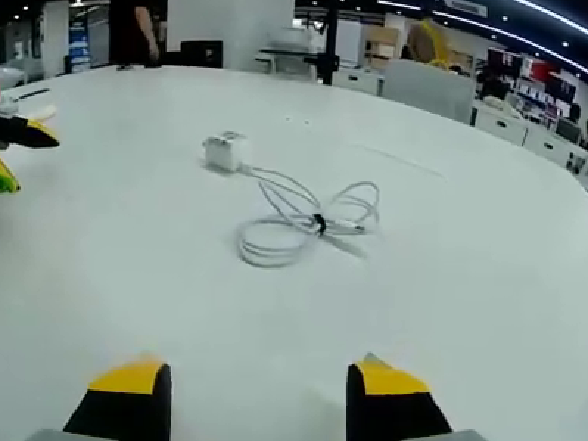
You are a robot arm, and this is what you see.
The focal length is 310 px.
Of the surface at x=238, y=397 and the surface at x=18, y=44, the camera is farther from the surface at x=18, y=44.
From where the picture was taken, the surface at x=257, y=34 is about 2643 mm away.
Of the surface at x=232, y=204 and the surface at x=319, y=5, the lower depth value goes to the surface at x=232, y=204.
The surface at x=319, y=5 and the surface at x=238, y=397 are 6303 mm apart.
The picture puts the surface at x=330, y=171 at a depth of 366 mm.
